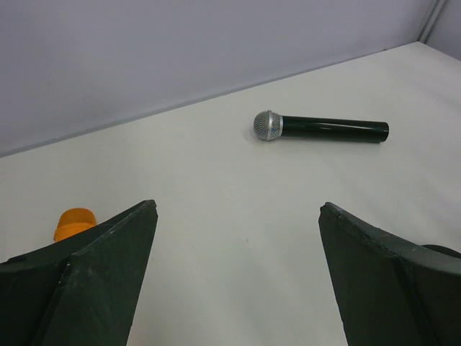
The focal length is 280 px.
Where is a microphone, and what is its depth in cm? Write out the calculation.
Location: (271, 125)
Endpoints: (253, 125), (388, 127)
Apparent size = √((388 − 253)² + (127 − 125)²) = 135 px
Physical size ≈ 23.1 cm
Distance from the camera = focal length × physical size / apparent size = 280 × 23.1 / 135 = 47.9 cm
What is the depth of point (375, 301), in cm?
8.8
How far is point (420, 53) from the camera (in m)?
0.742
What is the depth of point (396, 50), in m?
0.750
